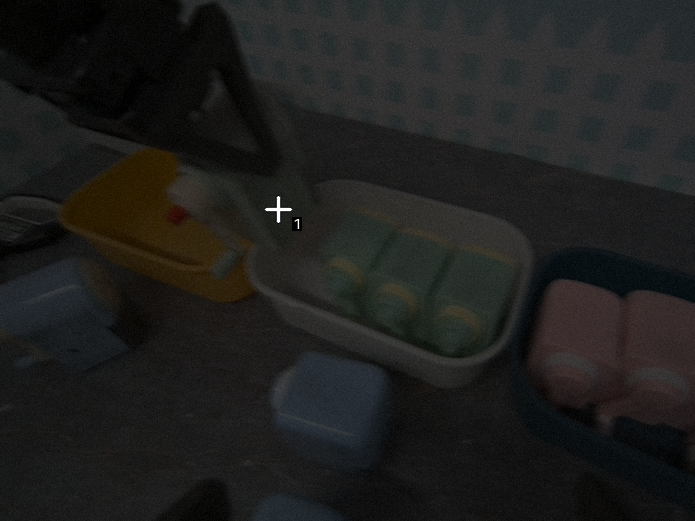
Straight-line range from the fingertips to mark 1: twenty-one centimetres.
